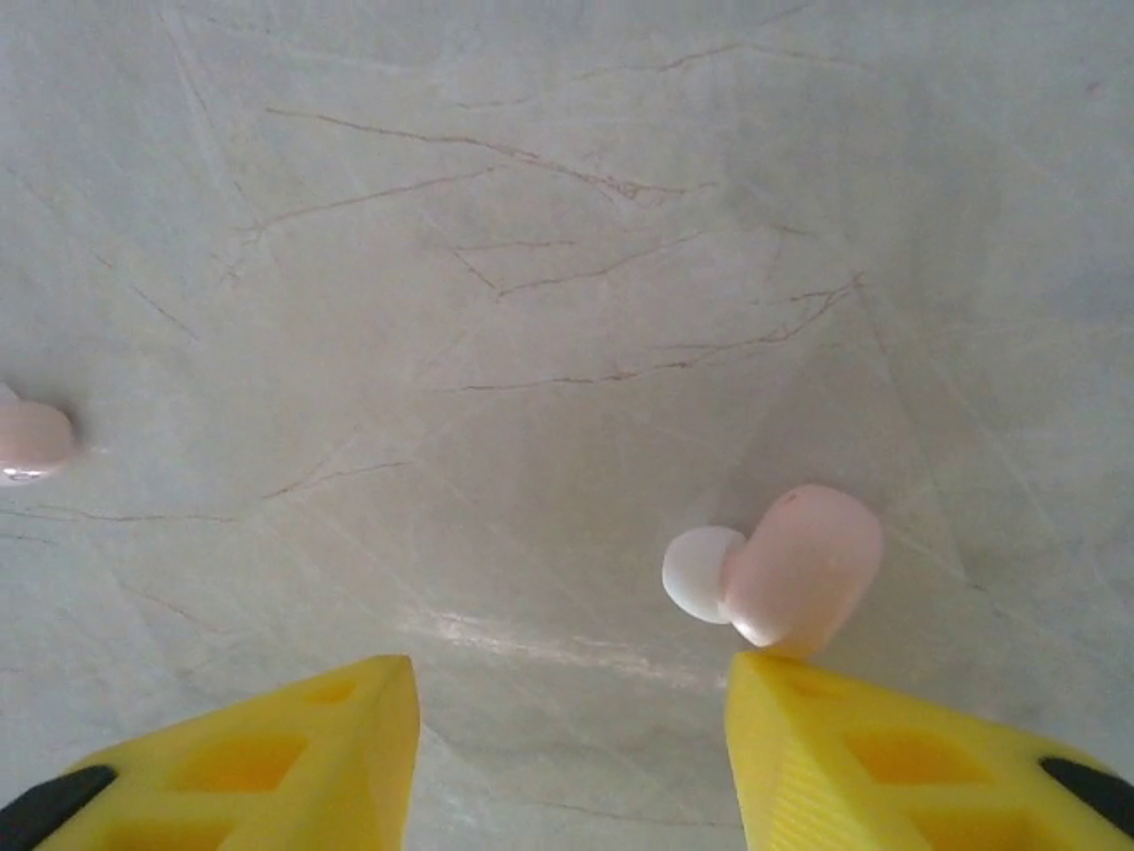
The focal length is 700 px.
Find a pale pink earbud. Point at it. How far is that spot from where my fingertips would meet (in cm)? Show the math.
Where the fingertips would meet: pixel (569, 690), depth: about 9.3 cm
Pale pink earbud: pixel (801, 568), depth: about 8.6 cm
Forward = object depth - fingertip depth = 8.6 - 9.3 = -0.7 cm
Right of the fingertips: about 2.9 cm
Down from the fingertips: about -1.8 cm
Straight-line distance = sqrt(forward^2 + right^2 + down^2) = sqrt((-0.7)^2 + 2.9^2 + (-1.8)^2) = 3.5 cm
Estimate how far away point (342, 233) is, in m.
0.101
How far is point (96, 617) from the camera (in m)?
0.152
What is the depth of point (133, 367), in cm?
12.4
